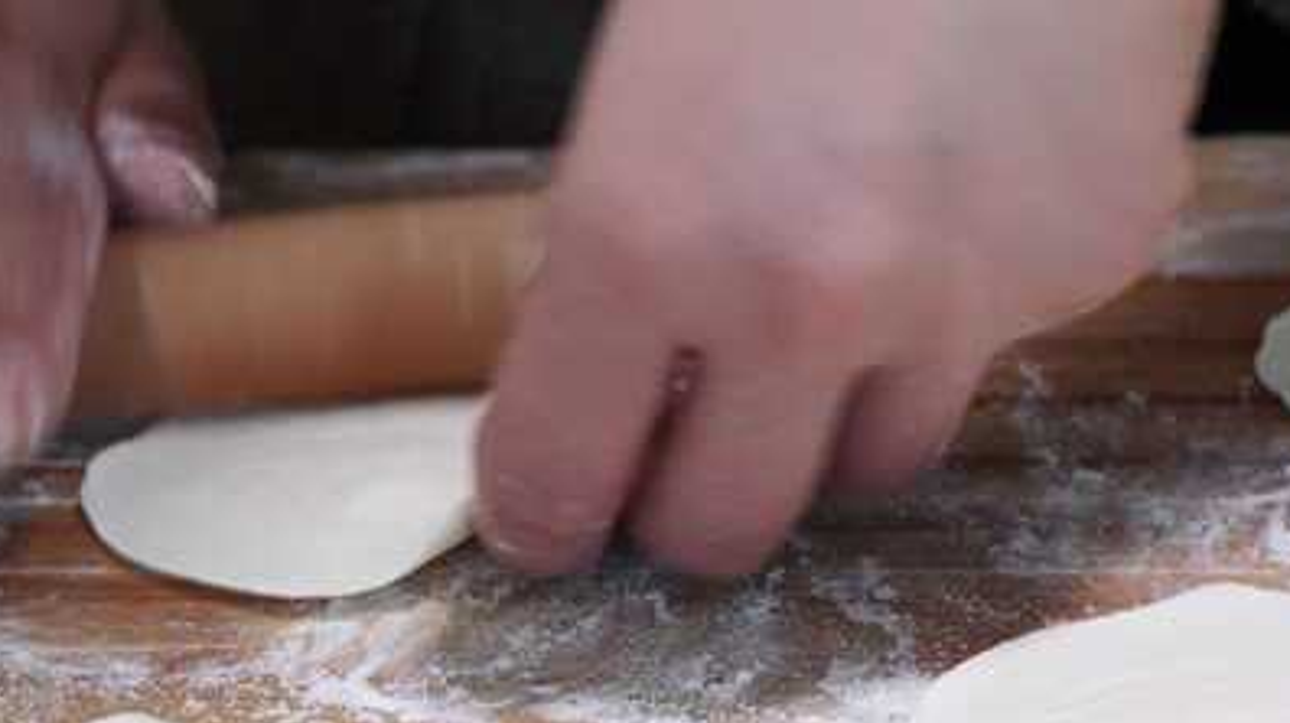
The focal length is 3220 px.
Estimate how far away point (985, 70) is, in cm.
46.4
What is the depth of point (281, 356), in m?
0.596
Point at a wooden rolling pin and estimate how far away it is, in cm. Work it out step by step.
Pixel: (307, 307)
Opposite edges: (86, 346), (539, 262)
Span in the image = sqrt((539 - 86)^2 + (346 - 262)^2) = 461 px
True span: about 8.5 cm
Depth = focal length * true span / span in the image = 3220 * 8.5 / 461 = 59.4 cm
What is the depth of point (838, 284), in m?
0.464
